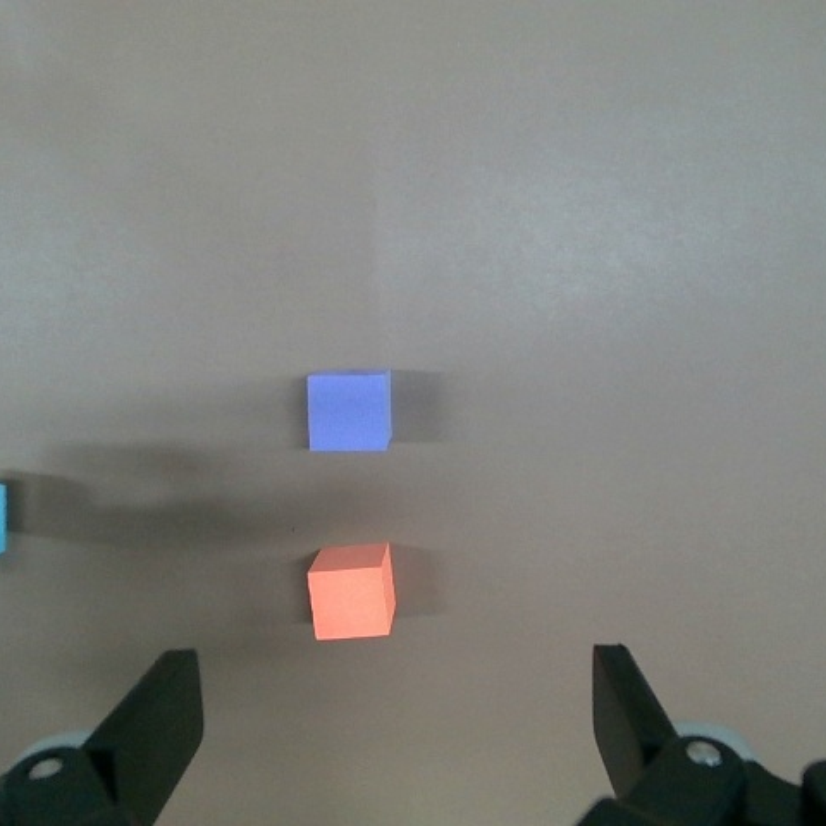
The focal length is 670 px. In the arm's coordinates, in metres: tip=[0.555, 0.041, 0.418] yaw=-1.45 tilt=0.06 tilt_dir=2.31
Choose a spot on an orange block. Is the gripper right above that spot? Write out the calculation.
Orange block: at (351, 584)
Going straight down, the gripper lands at: (446, 412)
Offset right in the picture: about -0.078 m
Offset up in the picture: about -0.133 m
Picture right, in the arm's axes = (cos(yaw), sin(yaw)) = (cos(-1.45), sin(-1.45)) = (0.121, -0.993)
Picture up, in the arm's axes = (-sin(yaw), cos(yaw)) = (0.993, 0.121)
Move = offset right * picture right + offset up * picture up = -0.078 * (0.121, -0.993) + (-0.133) * (0.993, 0.121) = (-0.142, 0.061) m
New position = tip + move = (0.555, 0.041) + (-0.142, 0.061) = (0.413, 0.102) m
Length of the move = sqrt((-0.142)^2 + 0.061^2) = 0.155 m
Lined up (within 0.02 m)? 0.155 >= 0.02, so no
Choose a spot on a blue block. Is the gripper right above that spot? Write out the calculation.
Blue block: at (346, 403)
Going straight down, the gripper lands at: (446, 412)
Offset right in the picture: about -0.077 m
Offset up in the picture: about 0.016 m
Picture right, in the arm's axes = (cos(yaw), sin(yaw)) = (cos(-1.45), sin(-1.45)) = (0.121, -0.993)
Picture up, in the arm's axes = (-sin(yaw), cos(yaw)) = (0.993, 0.121)
Move = offset right * picture right + offset up * picture up = -0.077 * (0.121, -0.993) + 0.016 * (0.993, 0.121) = (0.007, 0.078) m
New position = tip + move = (0.555, 0.041) + (0.007, 0.078) = (0.562, 0.119) m
Length of the move = sqrt(0.007^2 + 0.078^2) = 0.078 m
Lined up (within 0.02 m)? 0.078 >= 0.02, so no
